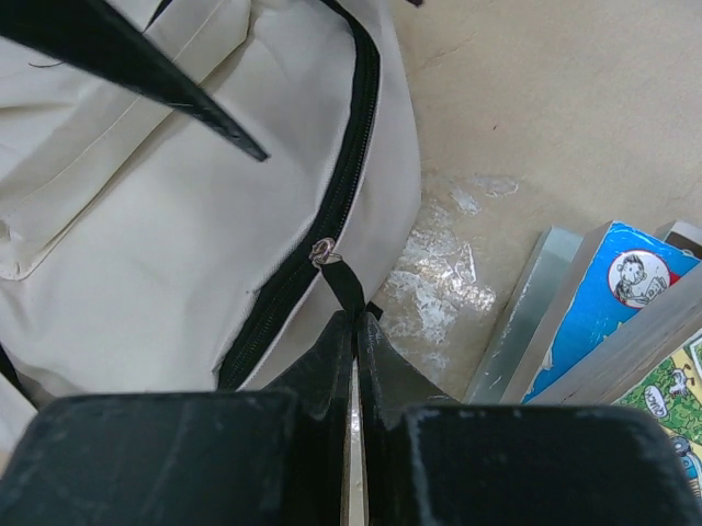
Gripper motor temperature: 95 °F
**Question:** What's the spatial distance between the surface at (485, 106) and the black zipper pull strap at (342, 283)?
**Answer:** distance from the surface at (485, 106) to the black zipper pull strap at (342, 283) is roughly 7.0 inches

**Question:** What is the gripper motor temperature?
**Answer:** The gripper motor temperature is 95 °F.

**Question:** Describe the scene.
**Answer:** A gripper's dark jaws are at a black pull on the zipper of an off-white fabric bag. The bag rests on a beige surface with a shiny, scuffed patch. On the right are some book-like items, including one with a bright blue cover and one with colourful cartoon drawings.

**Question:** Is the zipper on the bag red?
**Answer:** No, the zipper on the bag is black.

**Question:** How far does the camera sit from the surface at (258, 366)?
**Answer:** As far as I can tell, the surface at (258, 366) is 7.3 inches from the camera.

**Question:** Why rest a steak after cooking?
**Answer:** Resting lets the juices settle back into the meat, so less runs out when it's cut.

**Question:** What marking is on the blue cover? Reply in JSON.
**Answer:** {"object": "blue cover", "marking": "round white emblem with a drawn figure inside"}

